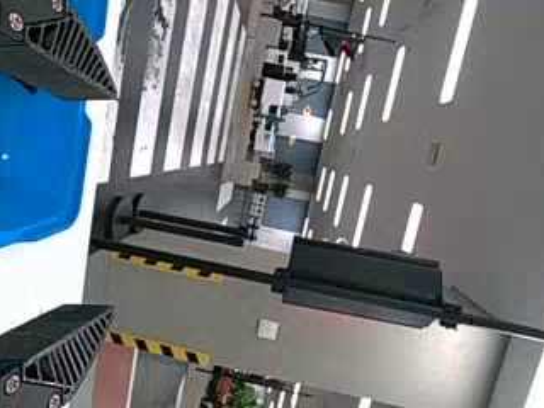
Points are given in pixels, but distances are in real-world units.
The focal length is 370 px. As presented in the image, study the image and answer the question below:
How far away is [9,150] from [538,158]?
3073mm

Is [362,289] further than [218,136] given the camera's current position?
No

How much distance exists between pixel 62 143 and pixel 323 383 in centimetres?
258.5

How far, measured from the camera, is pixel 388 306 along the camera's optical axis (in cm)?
169.3

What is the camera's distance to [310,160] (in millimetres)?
11717

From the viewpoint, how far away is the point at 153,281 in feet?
8.17

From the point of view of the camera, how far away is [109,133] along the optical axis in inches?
84.08

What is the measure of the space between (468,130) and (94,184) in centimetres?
384.9

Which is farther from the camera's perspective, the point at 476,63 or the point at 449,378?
the point at 476,63

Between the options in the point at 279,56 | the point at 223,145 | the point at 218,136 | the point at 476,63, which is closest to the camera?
the point at 476,63

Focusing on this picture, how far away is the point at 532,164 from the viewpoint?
2.65m

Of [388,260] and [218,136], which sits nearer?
[388,260]

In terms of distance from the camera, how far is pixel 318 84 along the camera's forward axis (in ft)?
36.62

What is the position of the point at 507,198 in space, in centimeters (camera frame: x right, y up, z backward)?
(174.7, 4.4, -283.6)

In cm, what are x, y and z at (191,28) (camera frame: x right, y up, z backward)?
(-71.5, 155.6, -319.0)

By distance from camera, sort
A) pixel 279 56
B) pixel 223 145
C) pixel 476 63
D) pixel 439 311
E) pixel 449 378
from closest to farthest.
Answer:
pixel 439 311
pixel 449 378
pixel 476 63
pixel 223 145
pixel 279 56

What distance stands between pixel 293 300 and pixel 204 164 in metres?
3.56

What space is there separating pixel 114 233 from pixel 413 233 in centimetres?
331.2

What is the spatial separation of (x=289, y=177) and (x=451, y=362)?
9.51 metres

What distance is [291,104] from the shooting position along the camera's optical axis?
1078.2 centimetres

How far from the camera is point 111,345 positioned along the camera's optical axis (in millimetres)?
2843

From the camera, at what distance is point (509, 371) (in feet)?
7.78

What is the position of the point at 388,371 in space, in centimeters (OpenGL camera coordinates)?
(77.5, -112.3, -250.7)
